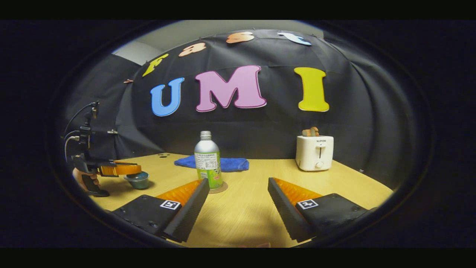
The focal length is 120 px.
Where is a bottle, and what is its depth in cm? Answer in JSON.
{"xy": [207, 151], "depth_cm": 27.2}
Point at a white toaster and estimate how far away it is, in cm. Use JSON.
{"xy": [314, 147], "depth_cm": 34.5}
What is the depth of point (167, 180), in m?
0.315
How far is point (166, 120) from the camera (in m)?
0.642
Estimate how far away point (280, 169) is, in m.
0.433
